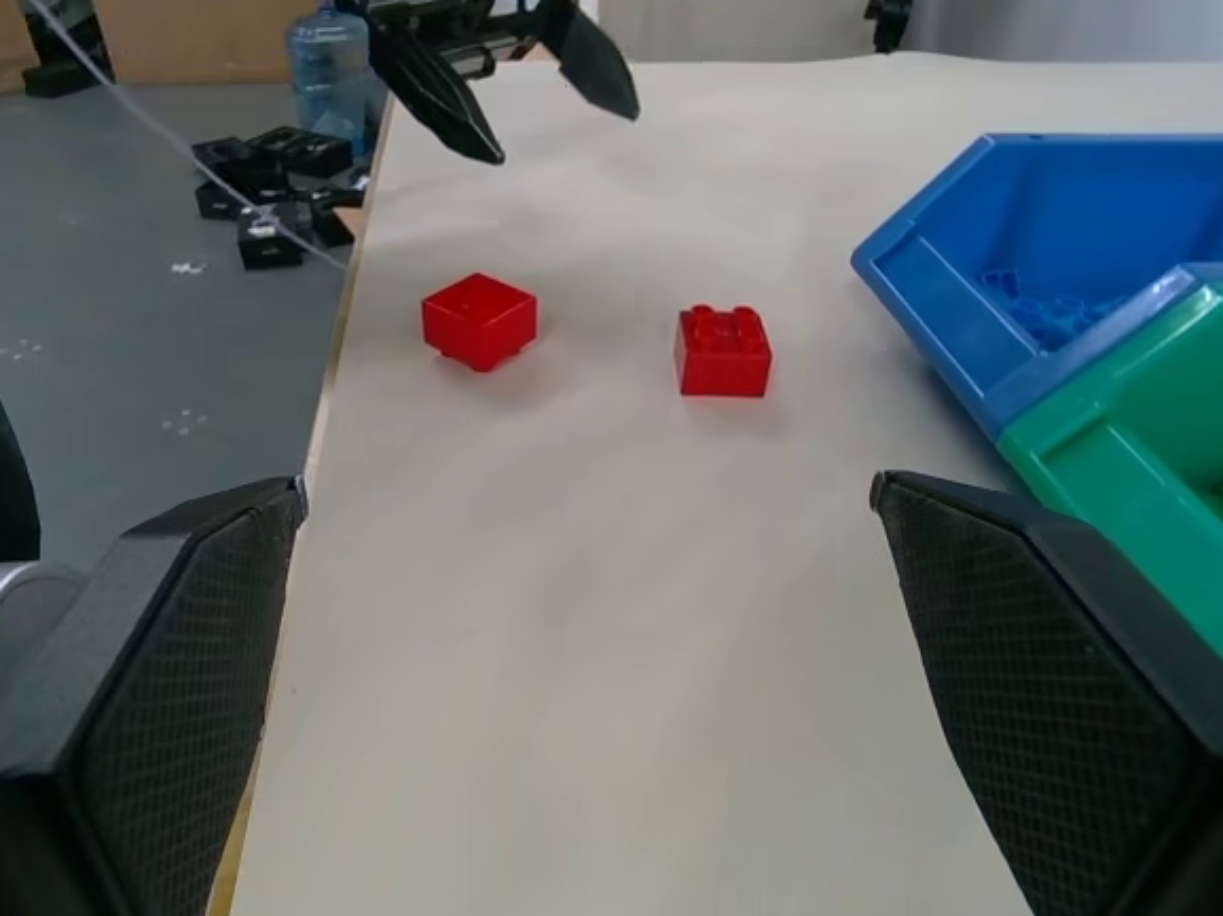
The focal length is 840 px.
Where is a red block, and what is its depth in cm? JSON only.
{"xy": [479, 320], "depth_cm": 32.0}
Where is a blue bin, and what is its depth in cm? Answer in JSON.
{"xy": [1044, 246], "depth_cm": 33.1}
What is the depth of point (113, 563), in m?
0.070
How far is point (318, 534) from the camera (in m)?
0.249
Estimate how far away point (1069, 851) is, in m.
0.067
